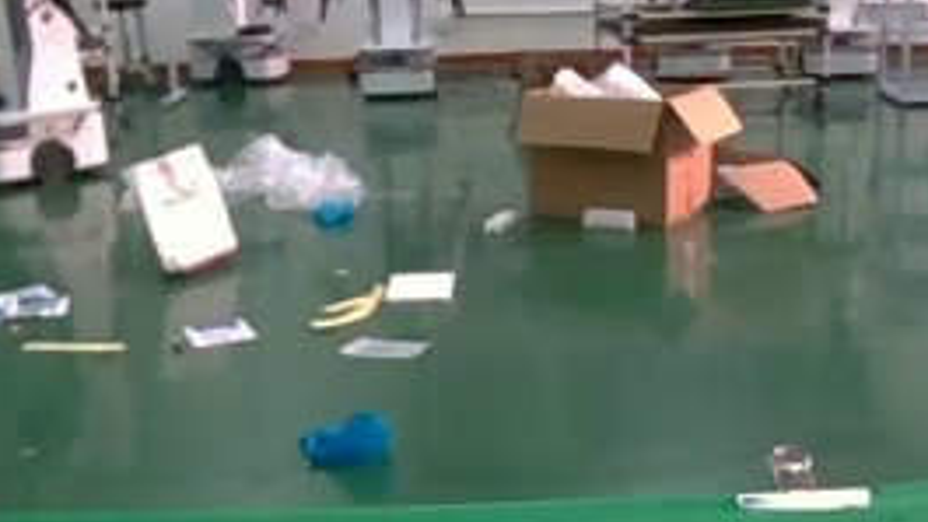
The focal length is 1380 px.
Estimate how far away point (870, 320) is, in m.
3.393
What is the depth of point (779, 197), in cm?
428.6
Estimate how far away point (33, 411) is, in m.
2.940
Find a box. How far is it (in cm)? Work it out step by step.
Location: (597, 155)
Edge pixels: (527, 160), (712, 156)
Size in the image = √((712 - 527)² + (160 - 156)²) = 185 px
Real size ≈ 56.7 cm
Depth = focal length × real size / size in the image = 1380 × 56.7 / 185 = 423.0 cm
